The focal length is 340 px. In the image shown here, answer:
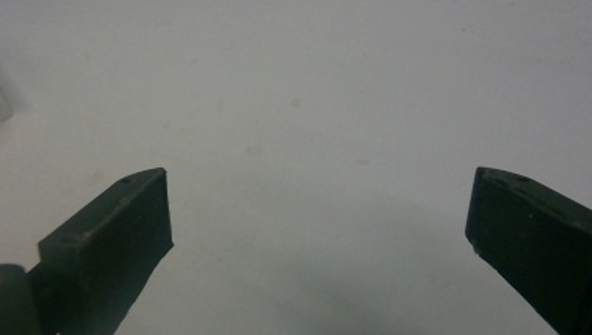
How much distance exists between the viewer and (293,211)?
155 mm

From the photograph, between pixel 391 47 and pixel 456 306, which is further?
pixel 391 47

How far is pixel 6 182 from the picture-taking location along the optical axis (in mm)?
180

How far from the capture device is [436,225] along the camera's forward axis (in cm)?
14.5

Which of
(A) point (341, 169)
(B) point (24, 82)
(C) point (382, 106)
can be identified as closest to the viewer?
(A) point (341, 169)

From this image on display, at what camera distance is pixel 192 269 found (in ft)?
0.463

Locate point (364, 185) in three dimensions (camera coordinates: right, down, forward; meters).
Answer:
(0.033, 0.008, 0.161)

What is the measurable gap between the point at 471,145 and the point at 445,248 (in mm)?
61

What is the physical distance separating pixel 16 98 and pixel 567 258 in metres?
0.304

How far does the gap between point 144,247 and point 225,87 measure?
0.513ft

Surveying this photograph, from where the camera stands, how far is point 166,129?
0.195m

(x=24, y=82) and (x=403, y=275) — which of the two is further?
(x=24, y=82)

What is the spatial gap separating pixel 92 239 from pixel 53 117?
0.200 metres

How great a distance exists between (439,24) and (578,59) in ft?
0.281

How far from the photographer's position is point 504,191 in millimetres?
82

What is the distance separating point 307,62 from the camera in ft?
0.740

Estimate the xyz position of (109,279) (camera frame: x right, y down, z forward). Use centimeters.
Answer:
(-3.7, 2.2, 6.5)

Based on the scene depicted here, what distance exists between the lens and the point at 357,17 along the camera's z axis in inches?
10.10

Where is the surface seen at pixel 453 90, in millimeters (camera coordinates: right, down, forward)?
(91, -45, 197)

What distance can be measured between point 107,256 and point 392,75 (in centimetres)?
19.0

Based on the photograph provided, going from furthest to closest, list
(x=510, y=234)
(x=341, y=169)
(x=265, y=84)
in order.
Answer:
1. (x=265, y=84)
2. (x=341, y=169)
3. (x=510, y=234)

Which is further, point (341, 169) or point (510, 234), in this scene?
point (341, 169)

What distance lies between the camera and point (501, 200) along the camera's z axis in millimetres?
83
